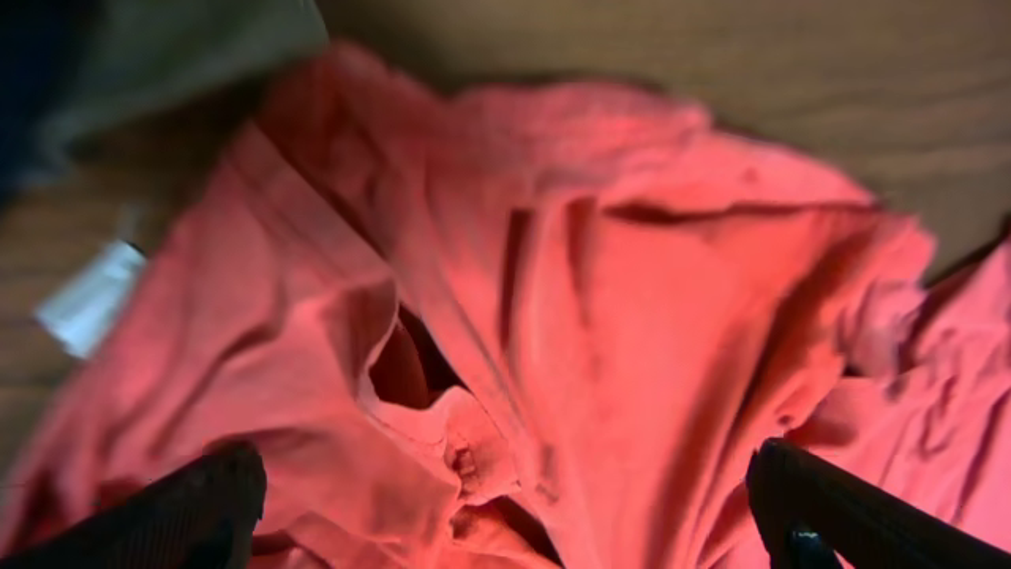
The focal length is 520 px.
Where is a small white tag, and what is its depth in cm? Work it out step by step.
Position in the image: (90, 297)
Opposite edges: (56, 338), (141, 253)
Size in the image = √((141 − 56)² + (338 − 253)²) = 120 px
Real size ≈ 3.5 cm
Depth = focal length × real size ÷ size in the image = 520 × 3.5 ÷ 120 = 15.2 cm
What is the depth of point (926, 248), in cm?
26.9
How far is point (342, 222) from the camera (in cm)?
16.2
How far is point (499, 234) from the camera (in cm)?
19.5
